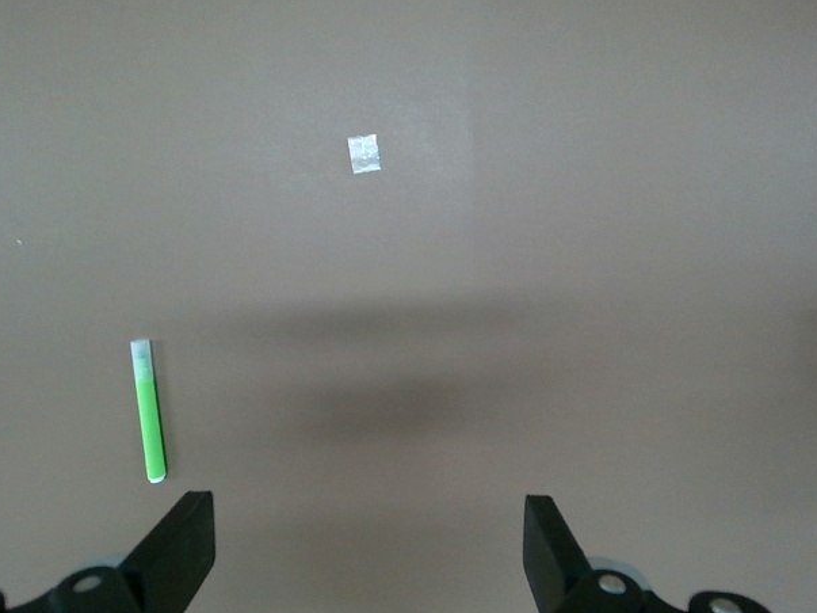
distance from camera to the green pen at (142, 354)?
(A) 46.7 inches (B) 29.1 inches (C) 18.2 inches (D) 11.4 inches
C
L/R offset to the green pen from the tips?
(A) 8.7 inches left (B) 8.7 inches right
A
